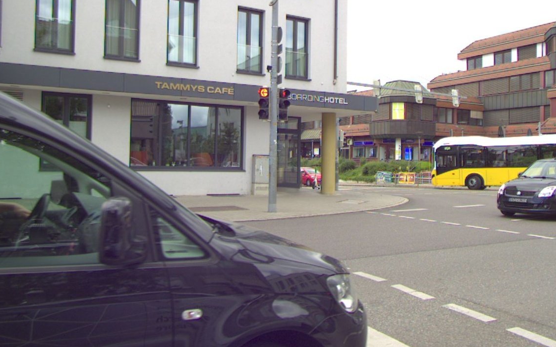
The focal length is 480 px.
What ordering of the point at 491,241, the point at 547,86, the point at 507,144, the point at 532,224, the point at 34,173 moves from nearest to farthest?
the point at 34,173 < the point at 491,241 < the point at 532,224 < the point at 507,144 < the point at 547,86

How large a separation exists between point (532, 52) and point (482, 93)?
658 centimetres

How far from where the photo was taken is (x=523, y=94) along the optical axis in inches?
2076

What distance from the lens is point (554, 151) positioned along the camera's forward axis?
30.6 meters

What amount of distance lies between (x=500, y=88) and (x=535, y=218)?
49.2m

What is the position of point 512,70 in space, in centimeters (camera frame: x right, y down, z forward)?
(2583, -1103, 5392)

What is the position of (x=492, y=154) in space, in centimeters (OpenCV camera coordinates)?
(1405, -125, 3232)

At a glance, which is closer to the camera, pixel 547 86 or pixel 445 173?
pixel 445 173

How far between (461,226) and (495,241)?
5.38ft

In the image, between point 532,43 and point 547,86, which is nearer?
point 547,86

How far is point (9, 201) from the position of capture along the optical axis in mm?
2784

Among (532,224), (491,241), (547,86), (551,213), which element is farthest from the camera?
(547,86)

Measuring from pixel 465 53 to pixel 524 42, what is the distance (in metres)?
7.89

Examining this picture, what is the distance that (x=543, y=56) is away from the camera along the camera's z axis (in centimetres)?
5099

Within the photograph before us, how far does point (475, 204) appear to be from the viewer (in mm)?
14530

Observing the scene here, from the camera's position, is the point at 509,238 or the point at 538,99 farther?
the point at 538,99

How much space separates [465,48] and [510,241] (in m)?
58.9

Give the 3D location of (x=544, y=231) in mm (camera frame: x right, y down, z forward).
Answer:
(4998, 1030, 9357)

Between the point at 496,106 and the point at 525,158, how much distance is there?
1157 inches

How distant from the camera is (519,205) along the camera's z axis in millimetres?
13255

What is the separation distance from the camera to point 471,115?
59.6 meters

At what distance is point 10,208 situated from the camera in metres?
2.83

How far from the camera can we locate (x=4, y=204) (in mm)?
2682
